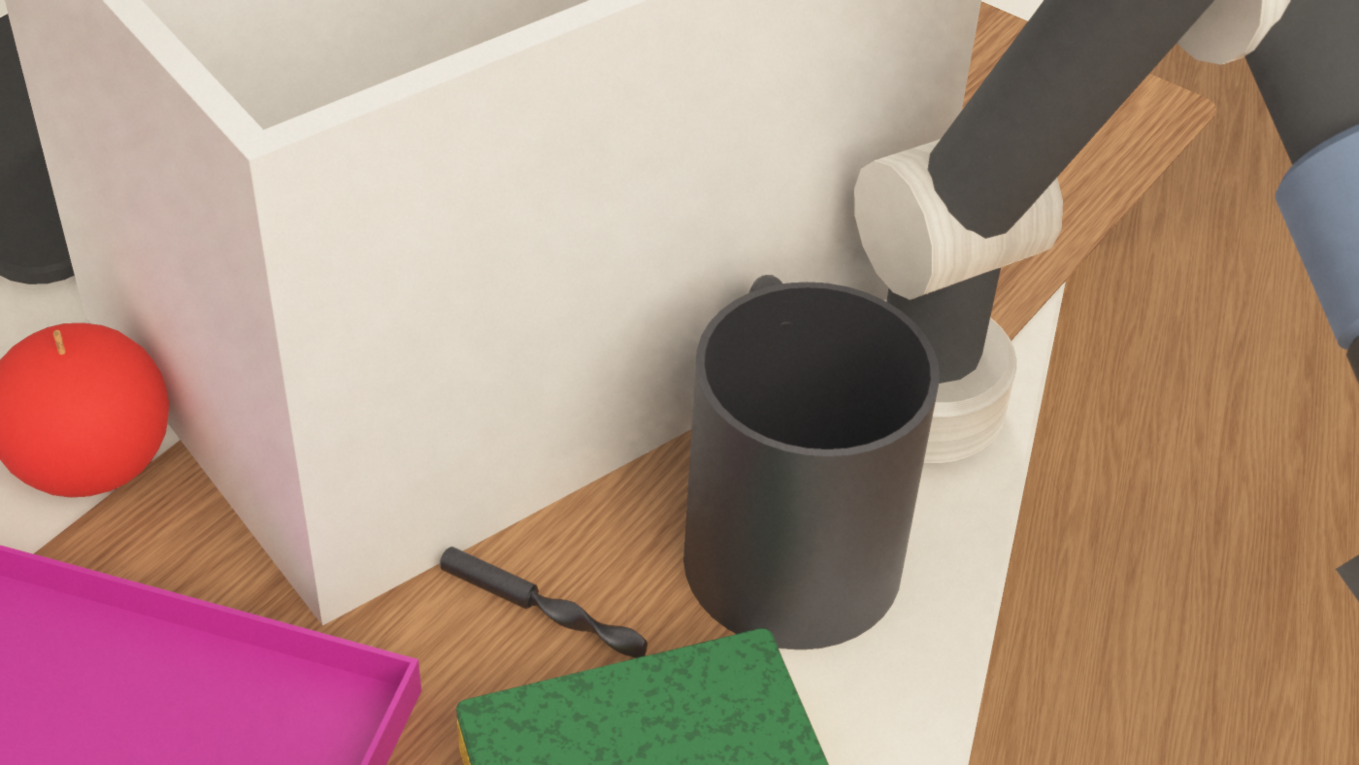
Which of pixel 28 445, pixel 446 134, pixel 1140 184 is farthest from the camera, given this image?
pixel 1140 184

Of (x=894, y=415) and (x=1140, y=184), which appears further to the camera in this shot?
(x=1140, y=184)

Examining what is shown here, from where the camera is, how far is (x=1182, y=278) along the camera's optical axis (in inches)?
74.34

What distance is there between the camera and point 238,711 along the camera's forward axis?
679mm

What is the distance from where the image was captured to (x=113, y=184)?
27.10 inches

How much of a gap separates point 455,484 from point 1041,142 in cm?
24.4

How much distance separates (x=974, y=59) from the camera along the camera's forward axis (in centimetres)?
96.7

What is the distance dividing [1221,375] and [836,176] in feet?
3.769

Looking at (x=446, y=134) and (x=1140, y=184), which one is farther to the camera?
(x=1140, y=184)

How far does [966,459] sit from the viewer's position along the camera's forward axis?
30.78 inches

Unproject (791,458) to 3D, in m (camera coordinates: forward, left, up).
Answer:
(0.637, -0.037, -0.025)

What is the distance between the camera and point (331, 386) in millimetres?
633

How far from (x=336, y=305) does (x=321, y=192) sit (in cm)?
4.7

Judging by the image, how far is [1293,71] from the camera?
1.858ft

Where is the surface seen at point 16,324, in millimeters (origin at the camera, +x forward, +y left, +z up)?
(815, 280, 24)

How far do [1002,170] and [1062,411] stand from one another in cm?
113.1

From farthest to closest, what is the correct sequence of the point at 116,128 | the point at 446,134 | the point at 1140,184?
the point at 1140,184, the point at 116,128, the point at 446,134

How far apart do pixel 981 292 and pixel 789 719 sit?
18.3 cm

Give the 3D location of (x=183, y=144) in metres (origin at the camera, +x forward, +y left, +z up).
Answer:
(0.597, 0.153, 0.074)

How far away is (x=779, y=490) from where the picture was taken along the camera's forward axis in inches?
25.56

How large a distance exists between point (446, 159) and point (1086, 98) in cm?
20.2

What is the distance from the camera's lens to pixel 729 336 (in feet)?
2.260

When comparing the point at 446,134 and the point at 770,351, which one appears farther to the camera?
the point at 770,351
